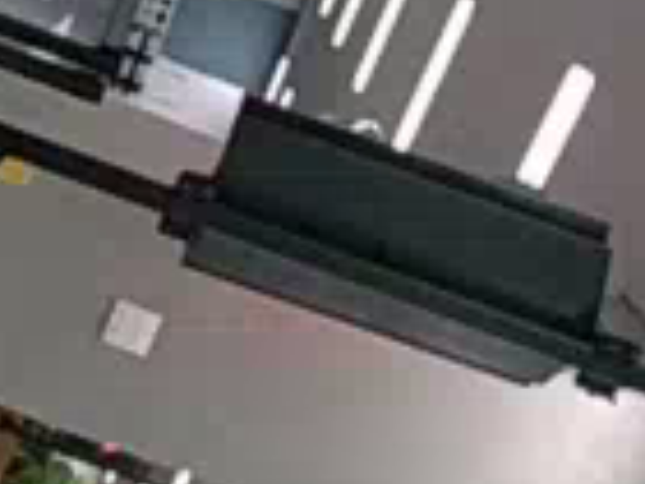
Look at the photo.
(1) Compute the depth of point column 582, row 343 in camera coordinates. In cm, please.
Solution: Close to 174.4 cm.
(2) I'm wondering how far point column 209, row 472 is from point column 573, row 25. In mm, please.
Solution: I get 3015 mm.
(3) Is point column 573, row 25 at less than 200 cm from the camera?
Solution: No.
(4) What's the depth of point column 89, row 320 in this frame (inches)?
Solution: Maybe 97.4 in.
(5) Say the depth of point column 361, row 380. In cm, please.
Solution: Approximately 256.0 cm.
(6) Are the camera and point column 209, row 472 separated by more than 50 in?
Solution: Yes.
